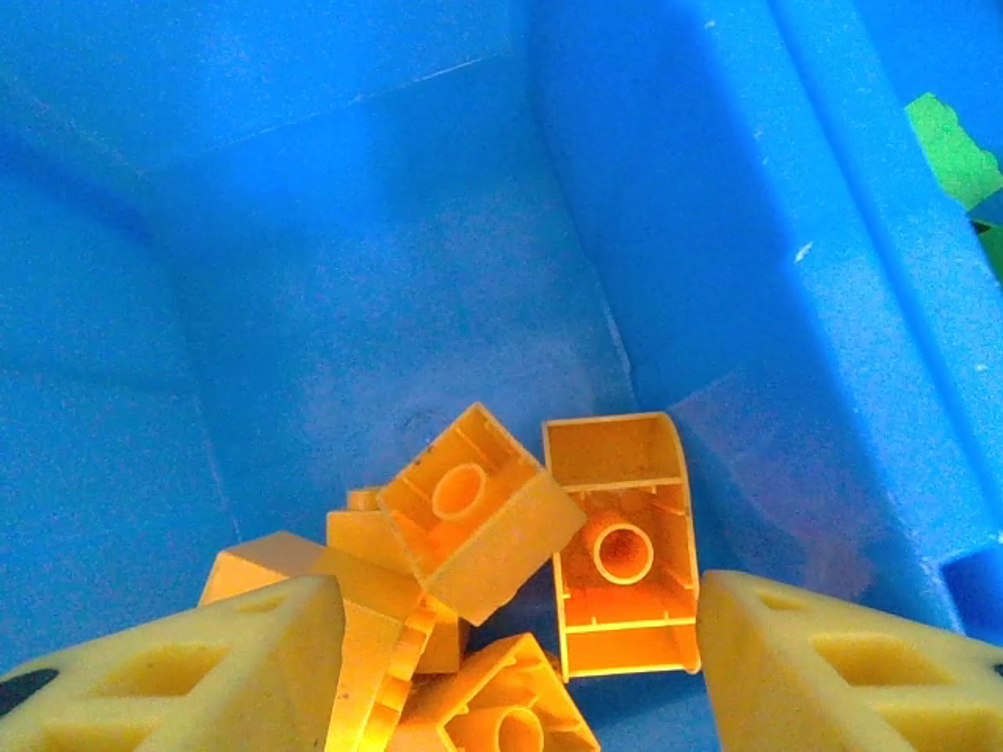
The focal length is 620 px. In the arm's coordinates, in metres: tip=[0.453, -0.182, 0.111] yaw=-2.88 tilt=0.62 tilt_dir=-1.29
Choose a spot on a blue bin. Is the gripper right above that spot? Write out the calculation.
Blue bin: pixel (304, 227)
Where the gripper would land: (519, 577)
Error right in the picture ≈ -0.067 m
Error up in the picture ≈ 0.097 m
Picture right, in the arm's axes = (cos(yaw), sin(yaw)) = (cos(-2.88), sin(-2.88)) = (-0.966, -0.259)
Picture up, in the arm's axes = (-sin(yaw), cos(yaw)) = (0.259, -0.966)
Move = error right × picture right + error up × picture up = -0.067 × (-0.966, -0.259) + 0.097 × (0.259, -0.966) = (0.090, -0.076) m
Target = tip + move = (0.453, -0.182) + (0.090, -0.076) = (0.543, -0.258) m
Length of the move = √(0.090² + (-0.076)²) = 0.118 m
Lined up (within 0.02 m)? 0.118 ≥ 0.02, so no
